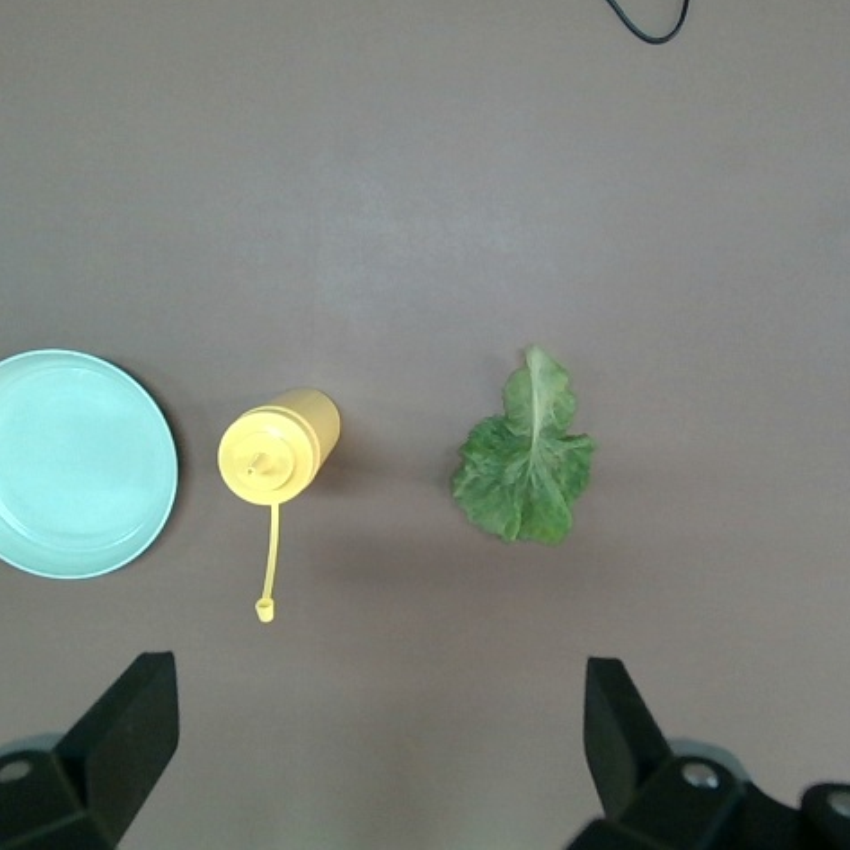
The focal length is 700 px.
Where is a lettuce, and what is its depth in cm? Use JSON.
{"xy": [523, 462], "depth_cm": 59.2}
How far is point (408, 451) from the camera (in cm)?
61.0
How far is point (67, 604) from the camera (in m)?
0.629
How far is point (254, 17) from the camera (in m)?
0.563
